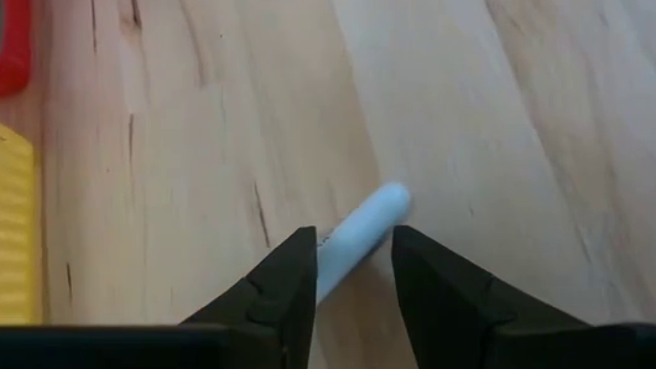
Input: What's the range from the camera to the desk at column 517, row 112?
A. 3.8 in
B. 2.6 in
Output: A
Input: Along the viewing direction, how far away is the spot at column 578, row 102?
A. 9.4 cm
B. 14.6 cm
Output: A
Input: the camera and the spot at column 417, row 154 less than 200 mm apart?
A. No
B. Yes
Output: B
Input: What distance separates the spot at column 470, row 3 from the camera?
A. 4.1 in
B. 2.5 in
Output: A
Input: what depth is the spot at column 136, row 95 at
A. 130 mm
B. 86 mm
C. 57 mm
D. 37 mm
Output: A
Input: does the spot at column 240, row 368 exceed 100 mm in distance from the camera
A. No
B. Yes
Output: A
